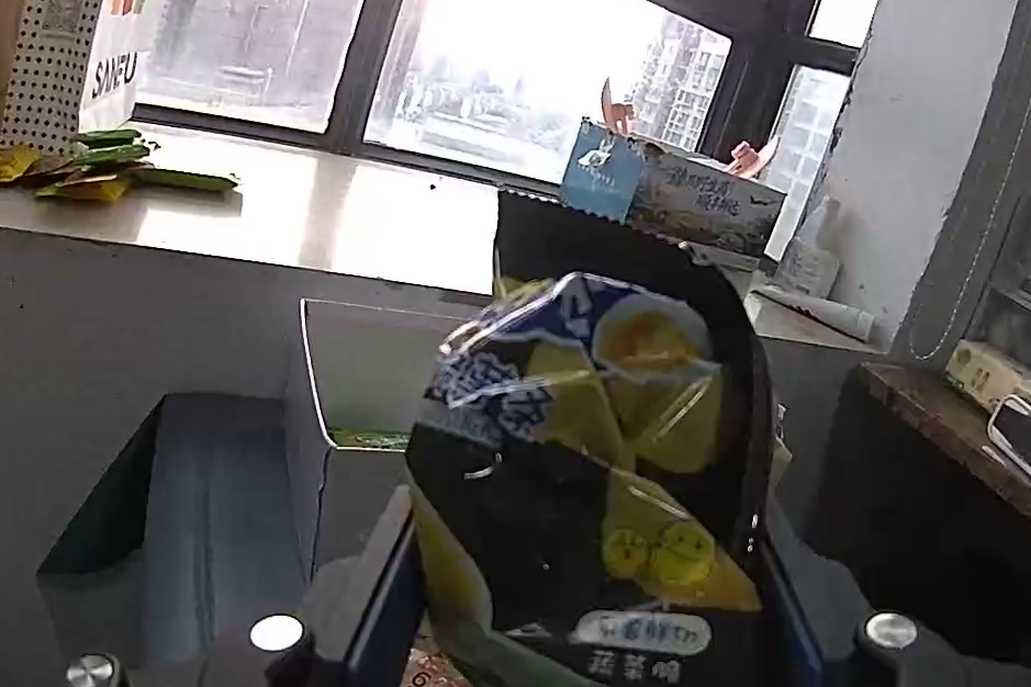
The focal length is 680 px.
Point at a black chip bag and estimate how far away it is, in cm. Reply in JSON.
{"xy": [587, 436], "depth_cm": 9.4}
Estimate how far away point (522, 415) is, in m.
0.094
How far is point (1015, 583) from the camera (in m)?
1.087
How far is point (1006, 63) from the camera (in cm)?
81.0
